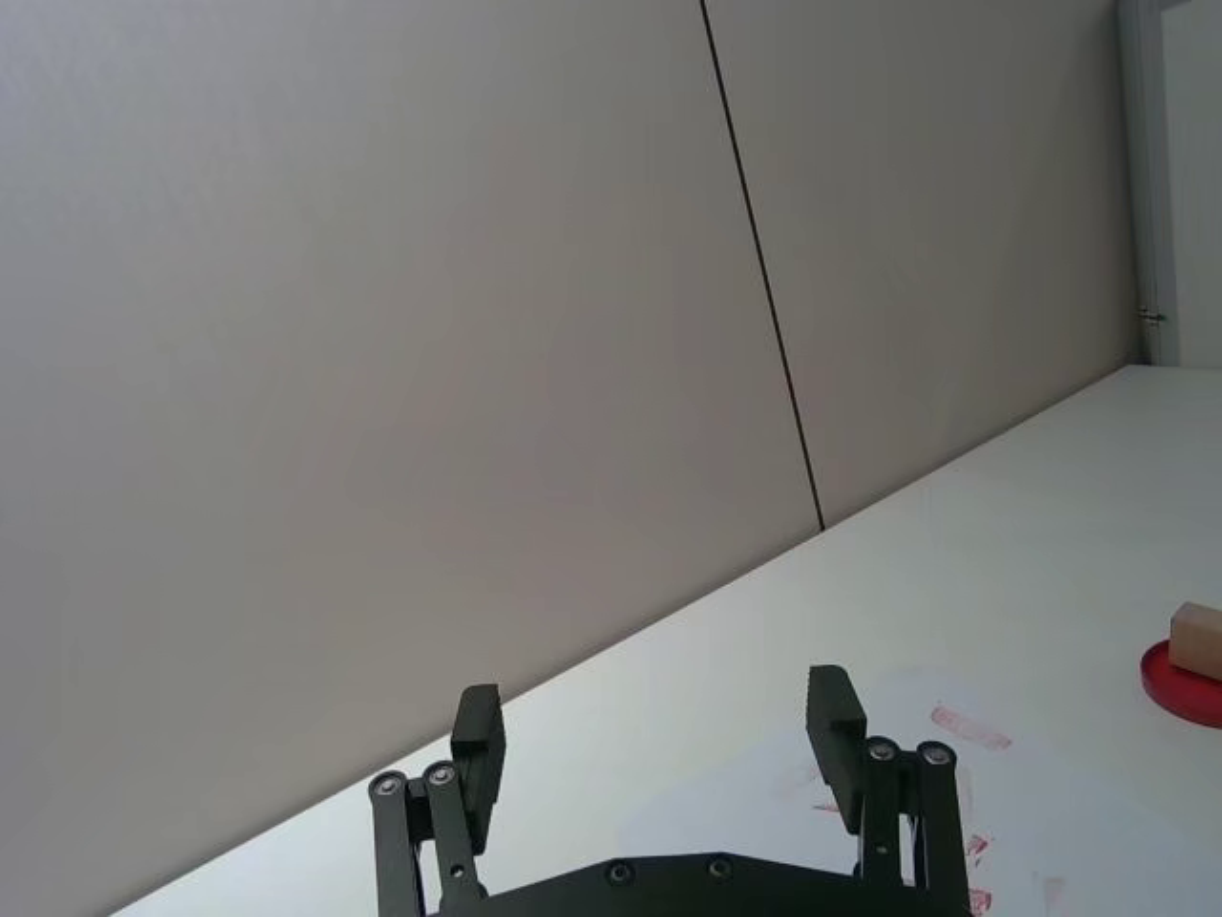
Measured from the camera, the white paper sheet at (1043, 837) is 32.0 centimeters away.
